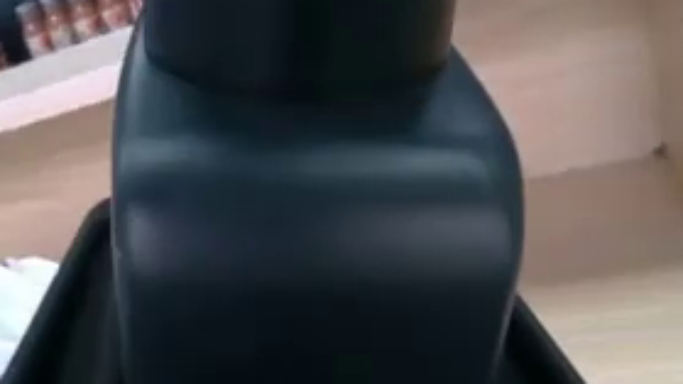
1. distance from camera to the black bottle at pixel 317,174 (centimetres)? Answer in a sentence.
The z-distance from the camera to the black bottle at pixel 317,174 is 6.7 centimetres.
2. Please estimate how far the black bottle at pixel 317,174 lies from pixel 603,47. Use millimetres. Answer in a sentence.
Between the black bottle at pixel 317,174 and pixel 603,47, the distance is 481 millimetres.
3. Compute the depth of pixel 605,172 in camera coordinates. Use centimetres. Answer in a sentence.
The depth of pixel 605,172 is 53.7 centimetres.
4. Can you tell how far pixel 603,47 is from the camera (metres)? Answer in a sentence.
Pixel 603,47 is at a depth of 0.515 metres.
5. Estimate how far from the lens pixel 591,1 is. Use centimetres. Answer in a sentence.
From the lens, pixel 591,1 is about 50.3 centimetres away.
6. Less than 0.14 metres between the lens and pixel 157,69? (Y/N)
Y
